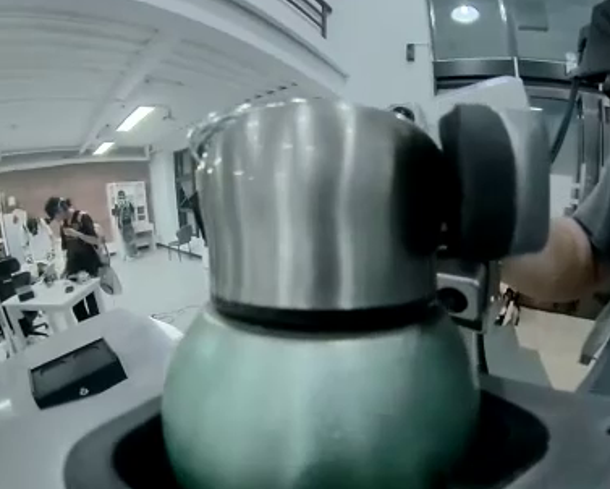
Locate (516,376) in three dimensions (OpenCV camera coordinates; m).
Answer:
(1.597, 0.987, 1.329)

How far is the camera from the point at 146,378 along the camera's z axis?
0.55 m

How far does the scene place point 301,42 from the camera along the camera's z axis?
2.00 m

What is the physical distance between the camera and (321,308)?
0.07m

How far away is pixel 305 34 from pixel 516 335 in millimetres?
3506

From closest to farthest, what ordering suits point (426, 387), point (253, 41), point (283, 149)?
point (426, 387) < point (283, 149) < point (253, 41)

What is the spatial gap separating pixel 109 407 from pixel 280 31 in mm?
2670

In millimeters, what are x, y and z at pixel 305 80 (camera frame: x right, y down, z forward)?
(-13, -1728, 2316)

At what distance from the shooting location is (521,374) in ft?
4.35

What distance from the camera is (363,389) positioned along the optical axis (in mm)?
63

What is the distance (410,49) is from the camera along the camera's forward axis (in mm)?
2192

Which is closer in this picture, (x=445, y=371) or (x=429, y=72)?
(x=445, y=371)

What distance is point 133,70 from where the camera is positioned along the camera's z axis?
1.96m

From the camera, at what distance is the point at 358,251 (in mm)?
72

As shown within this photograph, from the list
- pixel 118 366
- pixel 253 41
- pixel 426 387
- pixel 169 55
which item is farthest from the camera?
pixel 169 55

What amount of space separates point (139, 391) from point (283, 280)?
2.305 feet

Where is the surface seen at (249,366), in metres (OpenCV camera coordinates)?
(-0.017, 0.037, 0.069)

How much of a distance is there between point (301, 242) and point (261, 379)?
0.141 ft

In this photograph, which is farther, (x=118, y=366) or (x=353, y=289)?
(x=118, y=366)

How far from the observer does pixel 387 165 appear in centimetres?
7.7

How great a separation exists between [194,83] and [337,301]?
3.69 metres

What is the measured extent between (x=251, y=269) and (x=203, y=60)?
3104 mm

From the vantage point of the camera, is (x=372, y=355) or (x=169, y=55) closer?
(x=372, y=355)
